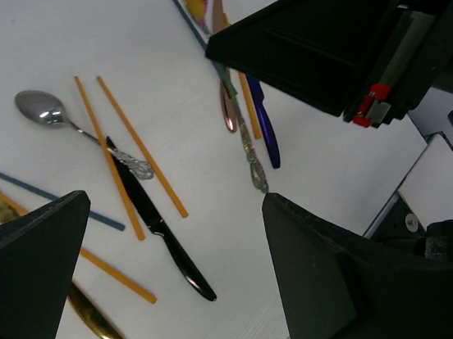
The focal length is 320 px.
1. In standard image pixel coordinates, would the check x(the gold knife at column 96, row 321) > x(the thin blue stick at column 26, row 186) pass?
yes
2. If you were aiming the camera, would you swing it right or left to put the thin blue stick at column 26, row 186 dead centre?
left
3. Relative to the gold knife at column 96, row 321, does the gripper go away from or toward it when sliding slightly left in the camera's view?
toward
